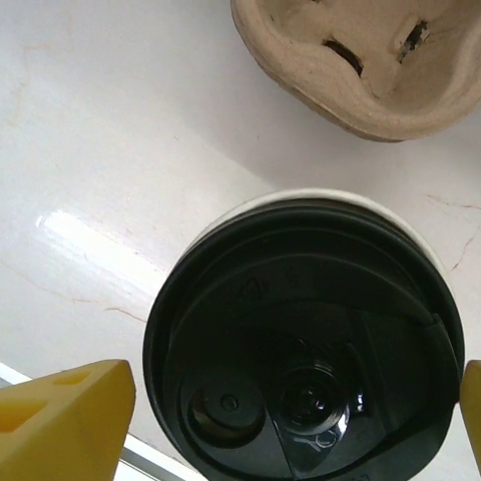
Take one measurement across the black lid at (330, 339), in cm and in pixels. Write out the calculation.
Real span ≈ 8.4 cm
Edge pixels: (145, 338), (462, 341)
Span in pixels = √((462 - 145)² + (341 - 338)²) = 317 px
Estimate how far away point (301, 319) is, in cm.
9.3
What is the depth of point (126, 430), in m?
0.092
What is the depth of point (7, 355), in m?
0.228
